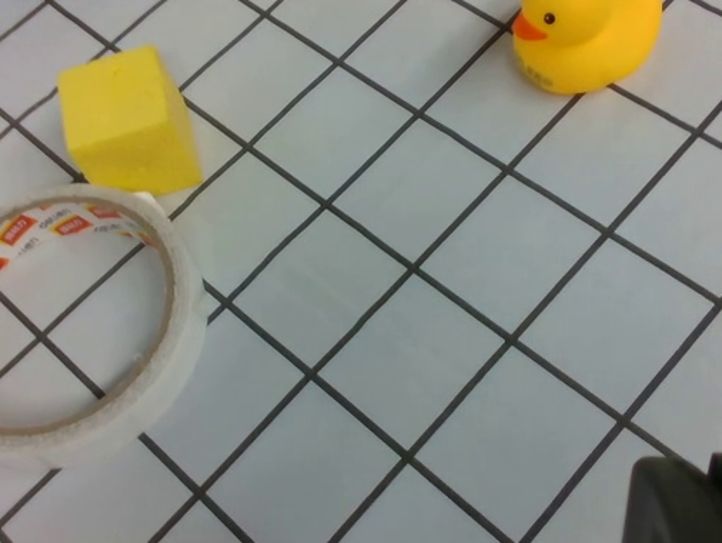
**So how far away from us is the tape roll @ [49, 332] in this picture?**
The range from the camera to the tape roll @ [49, 332] is 281 millimeters.

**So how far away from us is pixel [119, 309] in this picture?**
The range from the camera to pixel [119, 309] is 282 millimeters.

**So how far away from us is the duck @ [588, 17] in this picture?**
The range from the camera to the duck @ [588, 17] is 271 millimeters.

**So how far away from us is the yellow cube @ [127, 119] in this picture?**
The range from the camera to the yellow cube @ [127, 119] is 275 millimeters.

